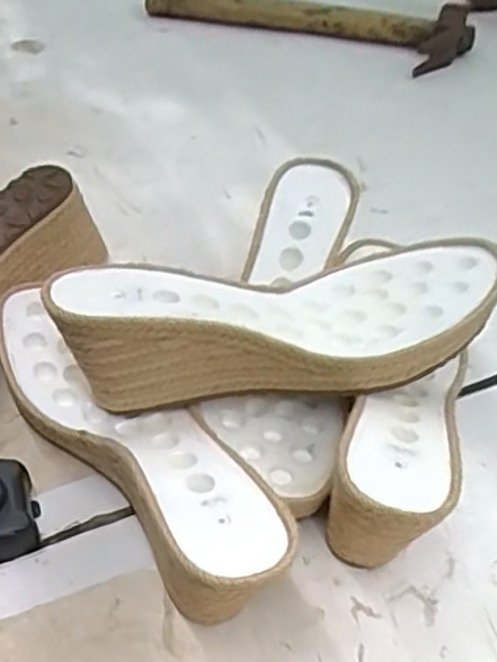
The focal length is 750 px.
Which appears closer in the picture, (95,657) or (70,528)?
(95,657)

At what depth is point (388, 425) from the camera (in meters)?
0.357

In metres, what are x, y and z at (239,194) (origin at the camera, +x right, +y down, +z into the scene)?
(-0.009, -0.095, 0.575)

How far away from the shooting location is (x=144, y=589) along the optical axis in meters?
0.333

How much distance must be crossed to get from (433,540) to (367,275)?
14.1 cm

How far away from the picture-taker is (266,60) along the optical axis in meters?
0.720

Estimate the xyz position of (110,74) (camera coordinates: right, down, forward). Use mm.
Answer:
(-124, -220, 693)

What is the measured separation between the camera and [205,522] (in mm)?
298

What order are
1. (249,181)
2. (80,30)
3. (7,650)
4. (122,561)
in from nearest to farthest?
(7,650)
(122,561)
(249,181)
(80,30)

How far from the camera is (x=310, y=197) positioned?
46.9cm

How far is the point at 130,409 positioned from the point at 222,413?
4.9 cm

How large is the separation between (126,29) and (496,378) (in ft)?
1.663

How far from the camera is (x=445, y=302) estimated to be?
15.39 inches

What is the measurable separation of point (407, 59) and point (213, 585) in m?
0.589

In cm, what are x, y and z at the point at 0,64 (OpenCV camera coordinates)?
(-22.1, -23.1, 68.7)

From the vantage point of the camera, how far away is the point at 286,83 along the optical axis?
692mm

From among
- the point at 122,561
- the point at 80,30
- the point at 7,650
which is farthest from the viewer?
the point at 80,30

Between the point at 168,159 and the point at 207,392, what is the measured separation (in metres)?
0.283

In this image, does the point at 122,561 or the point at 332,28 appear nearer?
the point at 122,561

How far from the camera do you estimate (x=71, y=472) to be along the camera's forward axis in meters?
0.379

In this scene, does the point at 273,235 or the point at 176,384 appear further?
the point at 273,235

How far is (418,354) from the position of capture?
0.368 m

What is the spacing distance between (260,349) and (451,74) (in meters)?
0.480
